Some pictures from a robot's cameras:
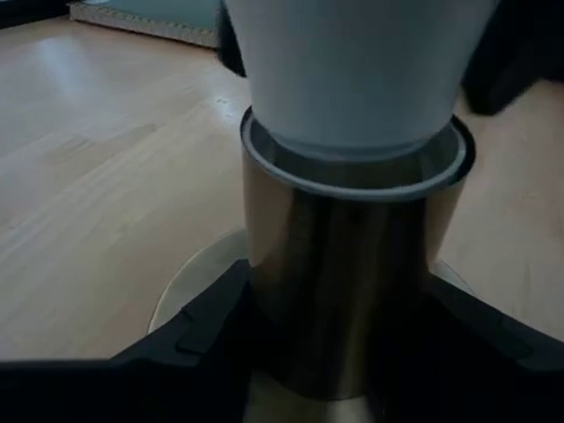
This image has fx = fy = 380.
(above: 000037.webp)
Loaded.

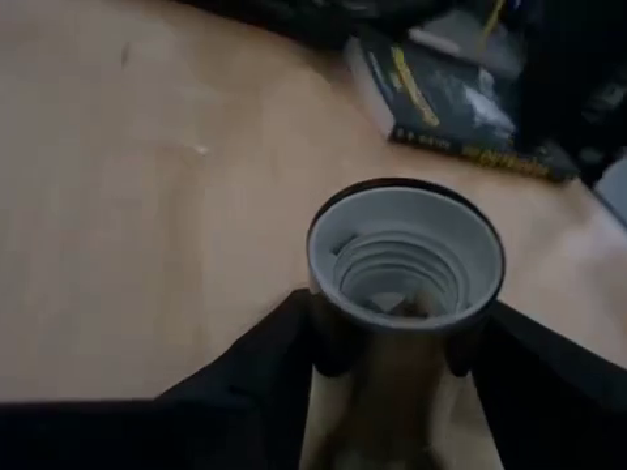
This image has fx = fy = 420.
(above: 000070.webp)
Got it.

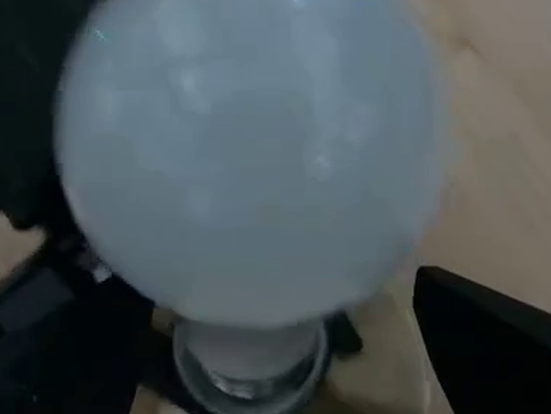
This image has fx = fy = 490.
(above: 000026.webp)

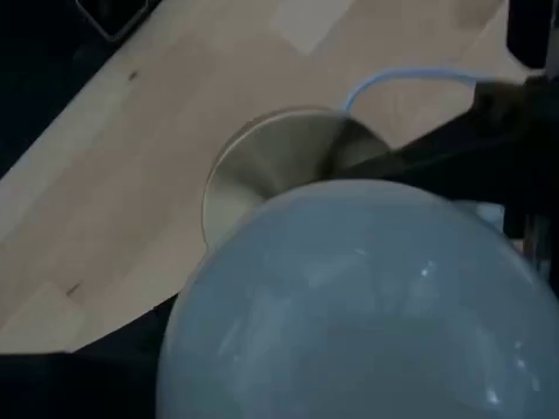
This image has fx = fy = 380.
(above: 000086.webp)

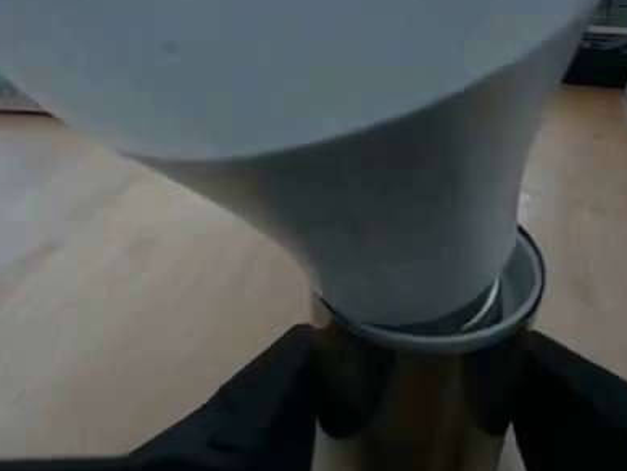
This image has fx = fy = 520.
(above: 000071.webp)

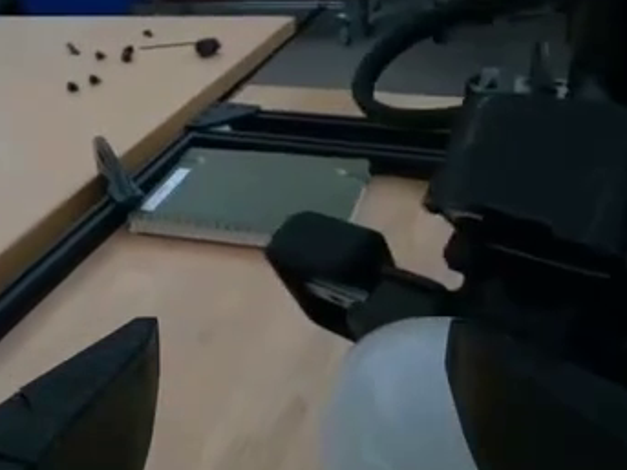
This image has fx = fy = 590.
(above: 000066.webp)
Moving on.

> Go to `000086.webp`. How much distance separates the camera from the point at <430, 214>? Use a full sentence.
Along the camera's viewing axis, the point at <430, 214> is 6.6 cm out.
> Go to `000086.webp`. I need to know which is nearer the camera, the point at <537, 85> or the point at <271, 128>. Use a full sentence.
Of the point at <537, 85> and the point at <271, 128>, nearest the camera position is the point at <537, 85>.
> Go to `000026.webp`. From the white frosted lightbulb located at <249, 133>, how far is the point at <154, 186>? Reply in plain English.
Straight-line distance, the white frosted lightbulb located at <249, 133> to the point at <154, 186>: 1.5 cm.
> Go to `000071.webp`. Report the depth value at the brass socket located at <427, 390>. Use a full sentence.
The range from the camera to the brass socket located at <427, 390> is 7.7 cm.
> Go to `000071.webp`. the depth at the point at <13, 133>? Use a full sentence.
Measured from the camera, the point at <13, 133> is 34.0 cm away.
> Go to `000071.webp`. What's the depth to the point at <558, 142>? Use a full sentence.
The range from the camera to the point at <558, 142> is 29.1 cm.
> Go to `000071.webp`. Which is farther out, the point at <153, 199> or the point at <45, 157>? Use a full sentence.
Ranking the point at <153, 199> and the point at <45, 157> by depth, the farther comes out as the point at <45, 157>.
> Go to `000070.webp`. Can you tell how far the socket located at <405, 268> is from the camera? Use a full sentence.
The range from the camera to the socket located at <405, 268> is 9.6 cm.
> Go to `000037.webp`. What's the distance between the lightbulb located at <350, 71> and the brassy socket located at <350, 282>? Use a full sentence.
The lightbulb located at <350, 71> and the brassy socket located at <350, 282> sit about 3.6 cm from each other.
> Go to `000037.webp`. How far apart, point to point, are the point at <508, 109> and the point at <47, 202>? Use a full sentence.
The distance of the point at <508, 109> from the point at <47, 202> is about 27.0 cm.
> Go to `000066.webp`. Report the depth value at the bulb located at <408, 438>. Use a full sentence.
By my estimate, the bulb located at <408, 438> is 15.2 cm from the camera.
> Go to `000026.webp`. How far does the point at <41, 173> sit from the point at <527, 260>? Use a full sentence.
Measured point to point, the point at <527, 260> and the point at <41, 173> are 17.6 cm apart.
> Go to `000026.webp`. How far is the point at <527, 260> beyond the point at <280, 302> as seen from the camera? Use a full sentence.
Behind the point at <280, 302>, at a greater camera distance, sits the point at <527, 260>, by 12.1 cm.
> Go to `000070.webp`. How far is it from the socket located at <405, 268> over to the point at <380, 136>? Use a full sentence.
The 3D distance between the socket located at <405, 268> and the point at <380, 136> comes to 19.6 cm.
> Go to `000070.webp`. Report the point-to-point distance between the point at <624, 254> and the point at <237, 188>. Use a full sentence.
The 3D distance between the point at <624, 254> and the point at <237, 188> comes to 29.2 cm.
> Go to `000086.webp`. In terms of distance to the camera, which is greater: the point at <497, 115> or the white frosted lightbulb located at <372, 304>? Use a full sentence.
Of the pair the point at <497, 115> and the white frosted lightbulb located at <372, 304>, the one farther out is the point at <497, 115>.
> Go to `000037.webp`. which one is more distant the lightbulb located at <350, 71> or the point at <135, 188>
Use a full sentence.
Of the lightbulb located at <350, 71> and the point at <135, 188>, the more remote from the camera is the point at <135, 188>.
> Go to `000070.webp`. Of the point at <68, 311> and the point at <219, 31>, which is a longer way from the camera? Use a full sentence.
Of the point at <68, 311> and the point at <219, 31>, the one farther from the camera is the point at <219, 31>.
